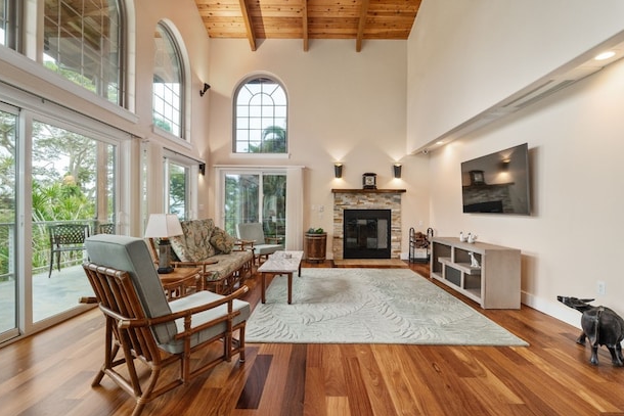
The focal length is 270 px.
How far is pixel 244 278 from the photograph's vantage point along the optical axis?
14.1ft

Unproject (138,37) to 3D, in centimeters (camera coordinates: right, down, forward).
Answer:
(-238, -234, 373)

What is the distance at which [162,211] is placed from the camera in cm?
436

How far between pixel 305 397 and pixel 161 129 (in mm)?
4355

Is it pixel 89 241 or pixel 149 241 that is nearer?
pixel 89 241

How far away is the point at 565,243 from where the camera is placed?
281cm

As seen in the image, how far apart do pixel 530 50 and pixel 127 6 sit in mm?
4898

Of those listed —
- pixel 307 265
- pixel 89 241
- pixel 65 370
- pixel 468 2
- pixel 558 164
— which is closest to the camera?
pixel 89 241

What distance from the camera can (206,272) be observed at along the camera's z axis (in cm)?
307

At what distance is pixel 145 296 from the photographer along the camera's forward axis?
1482mm

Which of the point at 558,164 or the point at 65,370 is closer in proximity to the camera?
the point at 65,370

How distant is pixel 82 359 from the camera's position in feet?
6.85

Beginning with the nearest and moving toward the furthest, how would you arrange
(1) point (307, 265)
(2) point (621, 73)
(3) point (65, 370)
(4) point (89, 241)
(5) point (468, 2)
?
(4) point (89, 241), (3) point (65, 370), (2) point (621, 73), (5) point (468, 2), (1) point (307, 265)

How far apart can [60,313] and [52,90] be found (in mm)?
2177

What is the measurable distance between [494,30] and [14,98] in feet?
16.1

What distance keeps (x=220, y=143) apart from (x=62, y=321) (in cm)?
460

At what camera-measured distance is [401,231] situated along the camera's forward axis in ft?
20.8

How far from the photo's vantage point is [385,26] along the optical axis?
6068 millimetres

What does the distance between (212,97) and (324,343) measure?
615 cm

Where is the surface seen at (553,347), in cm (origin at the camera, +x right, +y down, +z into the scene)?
(207, 119, 229)

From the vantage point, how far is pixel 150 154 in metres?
3.96

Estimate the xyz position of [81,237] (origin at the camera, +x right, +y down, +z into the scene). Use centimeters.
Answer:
(-254, 33, 298)
